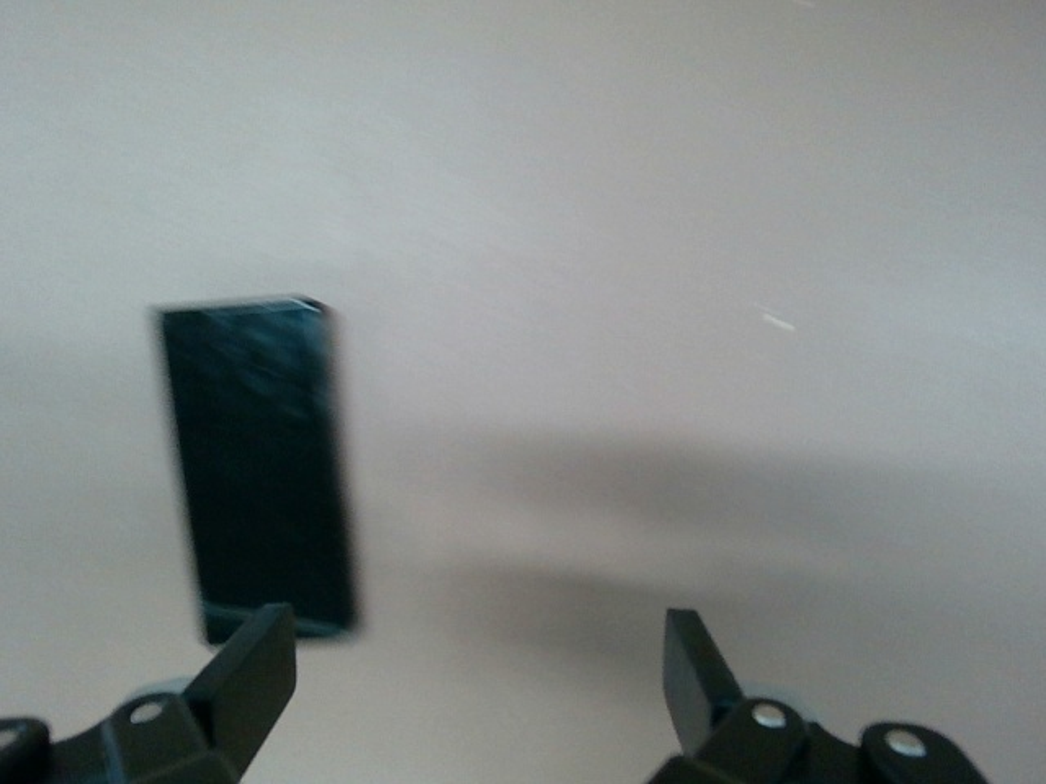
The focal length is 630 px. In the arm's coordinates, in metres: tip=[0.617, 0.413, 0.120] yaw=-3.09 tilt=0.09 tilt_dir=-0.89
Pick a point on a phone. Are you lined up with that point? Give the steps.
Phone: at (257, 466)
Going straight down, the gripper lands at: (515, 514)
Offset right in the picture ≈ -0.116 m
Offset up in the picture ≈ 0.023 m
Picture right, in the arm's axes = (cos(yaw), sin(yaw)) = (cos(-3.09), sin(-3.09)) = (-0.999, -0.052)
Picture up, in the arm's axes = (-sin(yaw), cos(yaw)) = (0.052, -0.999)
Move = offset right * picture right + offset up * picture up = -0.116 * (-0.999, -0.052) + 0.023 * (0.052, -0.999) = (0.117, -0.017) m
Target = tip + move = (0.617, 0.413) + (0.117, -0.017) = (0.734, 0.396) m
Distance to move = sqrt(0.117^2 + (-0.017)^2) = 0.118 m
Lined up (within 0.02 m)? 0.118 >= 0.02, so no
